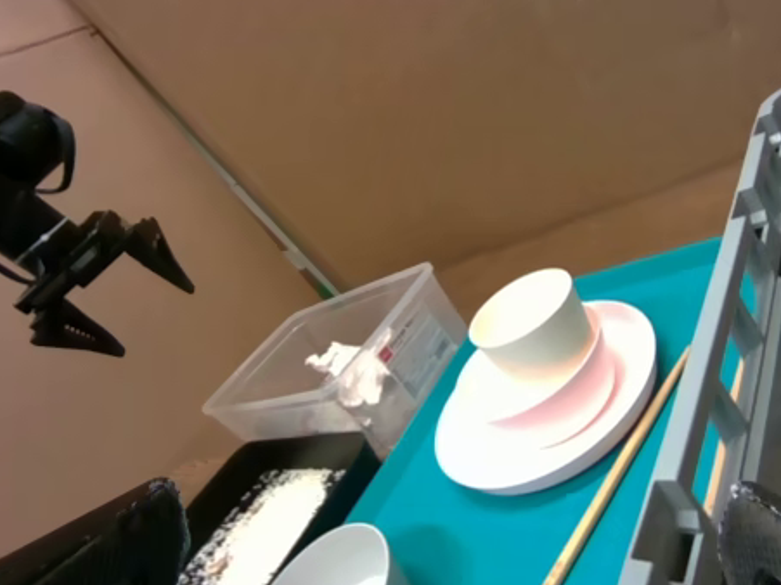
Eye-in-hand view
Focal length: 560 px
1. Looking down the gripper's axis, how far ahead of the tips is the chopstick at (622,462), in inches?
7.6 inches
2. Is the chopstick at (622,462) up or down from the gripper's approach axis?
down
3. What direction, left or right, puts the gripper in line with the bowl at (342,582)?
left
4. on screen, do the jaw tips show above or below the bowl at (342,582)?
above
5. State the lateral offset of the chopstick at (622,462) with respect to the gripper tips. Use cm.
right 10.1 centimetres
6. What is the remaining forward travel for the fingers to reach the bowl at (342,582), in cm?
20.0 centimetres
